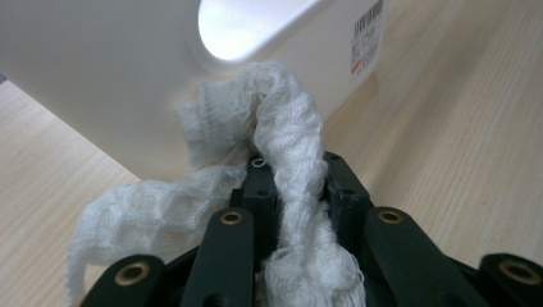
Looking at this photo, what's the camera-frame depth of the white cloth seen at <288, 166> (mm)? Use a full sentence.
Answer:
From the lens, the white cloth seen at <288, 166> is about 88 millimeters away.
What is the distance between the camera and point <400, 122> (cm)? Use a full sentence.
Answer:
The camera is separated from point <400, 122> by 16.9 centimeters.
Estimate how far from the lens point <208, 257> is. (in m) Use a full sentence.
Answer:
Measured from the camera, point <208, 257> is 0.057 meters away.
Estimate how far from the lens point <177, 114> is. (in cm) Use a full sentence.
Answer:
The camera is separated from point <177, 114> by 9.0 centimeters.
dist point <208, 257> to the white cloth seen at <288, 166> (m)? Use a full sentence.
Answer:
From point <208, 257> to the white cloth seen at <288, 166> it is 0.040 meters.
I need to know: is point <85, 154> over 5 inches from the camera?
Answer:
yes
